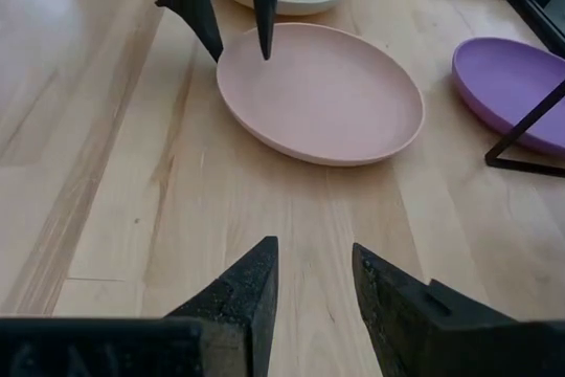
fingertips to the purple plate seen at <507, 73>, full move in tool frame pls
Move the gripper 0.273 meters to the right, 0.045 meters up and 0.347 meters forward.
